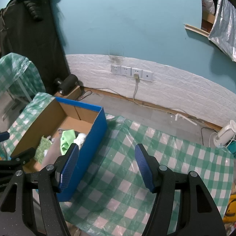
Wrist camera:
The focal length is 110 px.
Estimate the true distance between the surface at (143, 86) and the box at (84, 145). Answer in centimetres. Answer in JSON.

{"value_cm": 75.1}

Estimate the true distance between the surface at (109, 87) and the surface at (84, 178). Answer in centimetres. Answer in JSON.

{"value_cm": 87.8}

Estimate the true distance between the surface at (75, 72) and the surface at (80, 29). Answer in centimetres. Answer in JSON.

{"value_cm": 48.6}

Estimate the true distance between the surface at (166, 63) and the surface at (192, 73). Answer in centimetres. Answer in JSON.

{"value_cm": 19.6}

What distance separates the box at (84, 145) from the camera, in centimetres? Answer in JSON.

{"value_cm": 26.9}

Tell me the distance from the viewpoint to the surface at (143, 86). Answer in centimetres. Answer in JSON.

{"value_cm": 88.0}

